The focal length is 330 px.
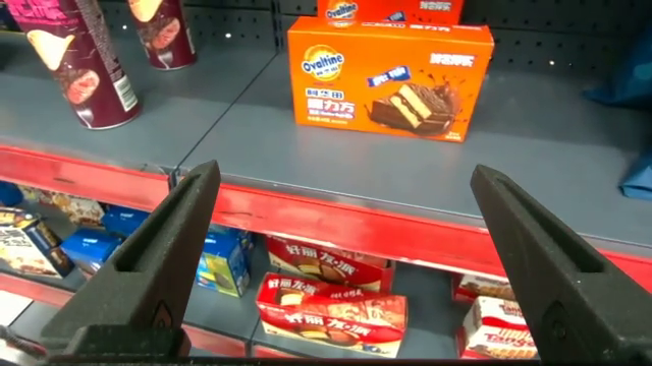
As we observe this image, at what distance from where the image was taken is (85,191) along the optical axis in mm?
347

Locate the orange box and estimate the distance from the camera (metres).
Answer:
[387, 75], 0.315 metres

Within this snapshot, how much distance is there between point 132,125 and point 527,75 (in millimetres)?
505

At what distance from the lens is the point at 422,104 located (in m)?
0.329

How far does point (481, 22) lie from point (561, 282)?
45.9 centimetres

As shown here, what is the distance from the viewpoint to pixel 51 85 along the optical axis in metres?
0.450

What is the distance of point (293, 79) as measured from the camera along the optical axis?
0.335 metres

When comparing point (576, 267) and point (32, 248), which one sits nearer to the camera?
point (576, 267)

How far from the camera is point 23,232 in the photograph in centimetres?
59.6

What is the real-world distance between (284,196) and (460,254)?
0.502 ft

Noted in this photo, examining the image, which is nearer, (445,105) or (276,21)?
(445,105)

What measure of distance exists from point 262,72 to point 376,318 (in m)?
0.389

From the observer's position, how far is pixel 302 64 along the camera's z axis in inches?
12.69

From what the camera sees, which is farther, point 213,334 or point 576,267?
point 213,334

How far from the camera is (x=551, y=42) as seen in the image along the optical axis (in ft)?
1.438

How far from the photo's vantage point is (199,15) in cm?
51.3

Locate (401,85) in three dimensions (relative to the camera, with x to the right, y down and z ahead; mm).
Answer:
(73, -88, 320)

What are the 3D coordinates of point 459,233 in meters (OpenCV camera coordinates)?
(0.106, 0.043, 0.264)
